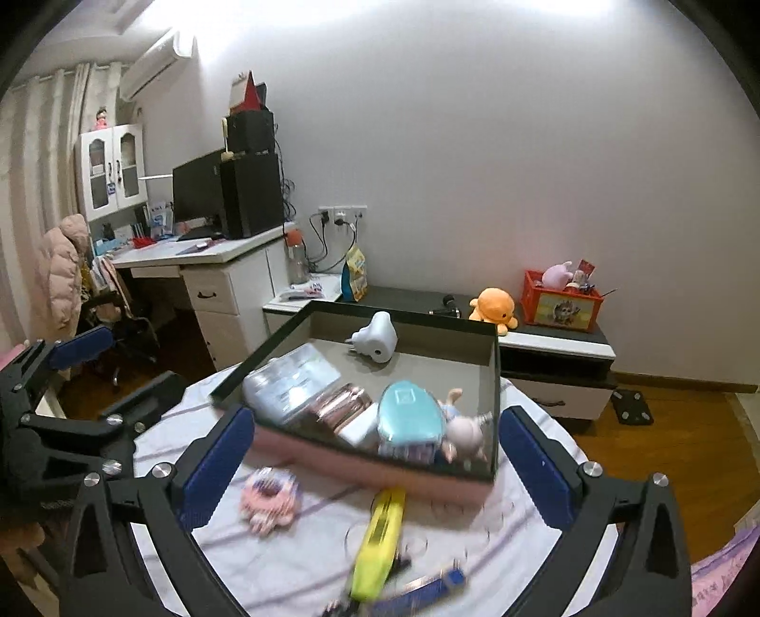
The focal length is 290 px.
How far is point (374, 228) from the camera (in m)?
1.29
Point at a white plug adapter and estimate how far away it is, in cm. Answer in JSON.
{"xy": [378, 337], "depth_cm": 36.9}
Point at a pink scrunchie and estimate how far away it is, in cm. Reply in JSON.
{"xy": [269, 494], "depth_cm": 20.8}
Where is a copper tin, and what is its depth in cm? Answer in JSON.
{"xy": [342, 404], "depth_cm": 27.1}
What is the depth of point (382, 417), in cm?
22.6
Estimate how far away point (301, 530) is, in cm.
19.6
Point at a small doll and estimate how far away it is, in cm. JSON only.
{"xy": [463, 430], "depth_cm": 22.4}
